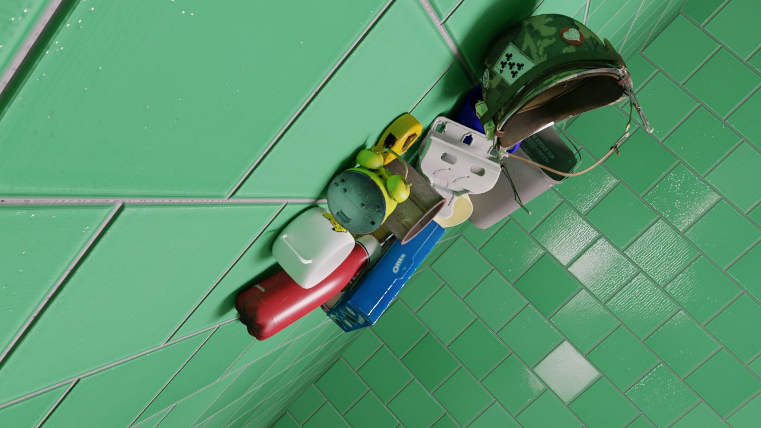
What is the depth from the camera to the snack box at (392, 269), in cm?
94.4
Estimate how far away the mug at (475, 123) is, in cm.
86.7
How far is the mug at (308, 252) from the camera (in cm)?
69.6
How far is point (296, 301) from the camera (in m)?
0.767
